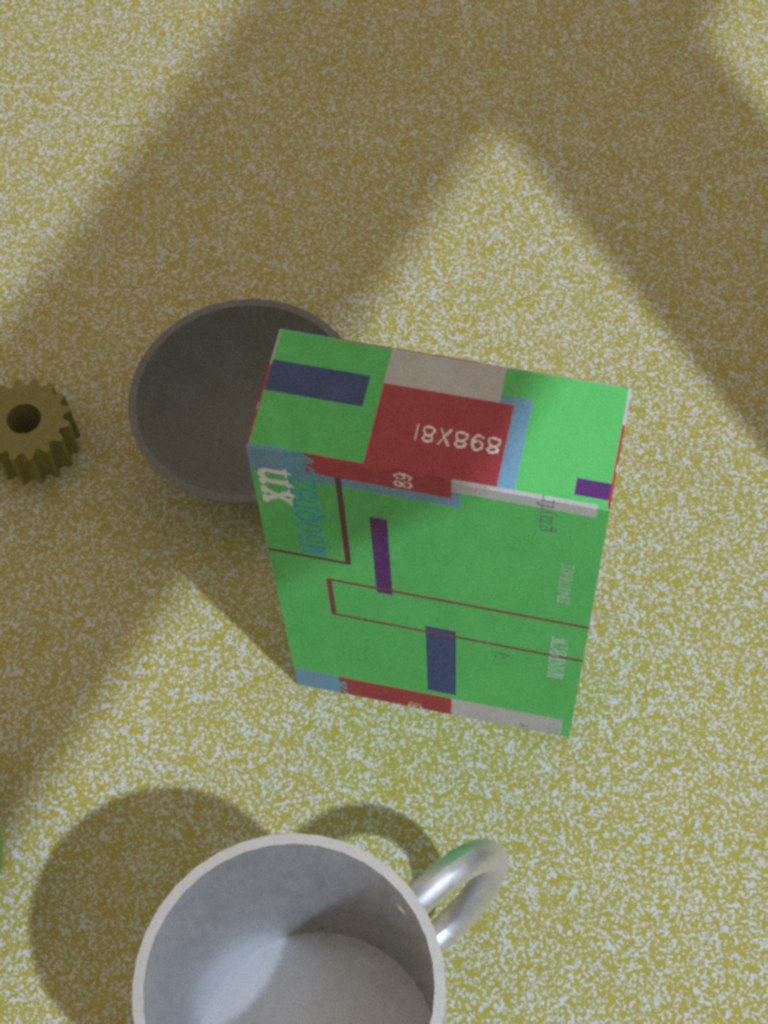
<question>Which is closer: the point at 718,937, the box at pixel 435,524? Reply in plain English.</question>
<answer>Looking at the point at 718,937 and the box at pixel 435,524, what sits nearer the lens is the box at pixel 435,524.</answer>
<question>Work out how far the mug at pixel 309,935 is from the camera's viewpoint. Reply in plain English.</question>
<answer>The camera sees the mug at pixel 309,935 at a depth of 58.8 centimetres.</answer>
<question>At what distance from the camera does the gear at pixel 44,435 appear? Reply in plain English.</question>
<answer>The distance from the camera to the gear at pixel 44,435 is 65.9 centimetres.</answer>
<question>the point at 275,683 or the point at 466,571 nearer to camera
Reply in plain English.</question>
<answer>Of the point at 466,571 and the point at 275,683, the one nearer the lens is the point at 466,571.</answer>
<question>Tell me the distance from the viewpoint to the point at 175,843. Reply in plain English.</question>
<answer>The point at 175,843 has a depth from the camera of 60.8 centimetres.</answer>
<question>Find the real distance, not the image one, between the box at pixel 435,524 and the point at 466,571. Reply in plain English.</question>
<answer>A straight line from the box at pixel 435,524 to the point at 466,571 would be 2.9 centimetres long.</answer>
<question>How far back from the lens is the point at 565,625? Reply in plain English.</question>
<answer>The camera sees the point at 565,625 at a depth of 53.2 centimetres.</answer>
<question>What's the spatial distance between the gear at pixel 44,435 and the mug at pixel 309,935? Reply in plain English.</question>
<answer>A string stretched from the gear at pixel 44,435 to the mug at pixel 309,935 would measure 21.2 centimetres.</answer>
